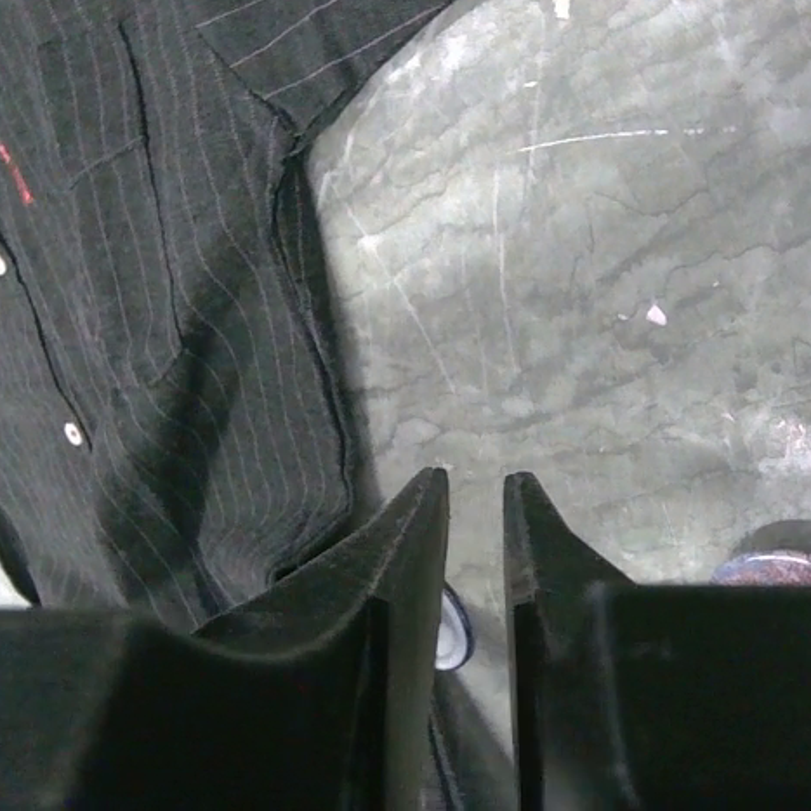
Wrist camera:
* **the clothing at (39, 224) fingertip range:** 26 centimeters
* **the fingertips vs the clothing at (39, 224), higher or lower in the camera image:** lower
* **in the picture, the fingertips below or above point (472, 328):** below
